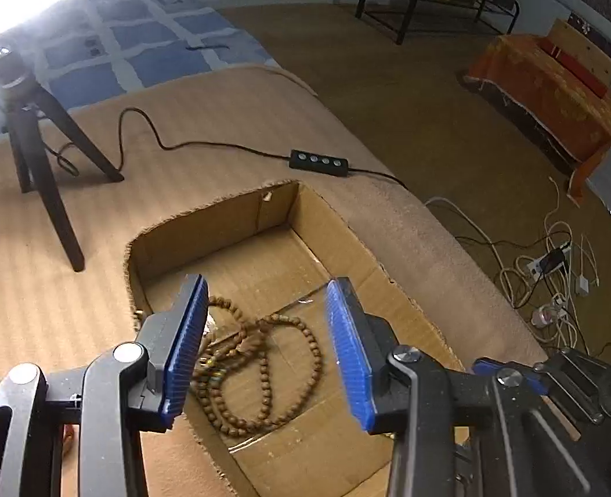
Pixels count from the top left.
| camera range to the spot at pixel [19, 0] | 122 mm |
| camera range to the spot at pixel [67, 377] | 70 mm |
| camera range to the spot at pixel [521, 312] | 762 mm |
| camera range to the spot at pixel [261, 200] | 306 mm |
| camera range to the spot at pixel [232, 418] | 242 mm |
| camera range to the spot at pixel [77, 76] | 445 mm |
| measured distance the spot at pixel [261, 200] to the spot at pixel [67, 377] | 248 mm |
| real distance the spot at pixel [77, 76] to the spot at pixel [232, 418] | 551 mm |
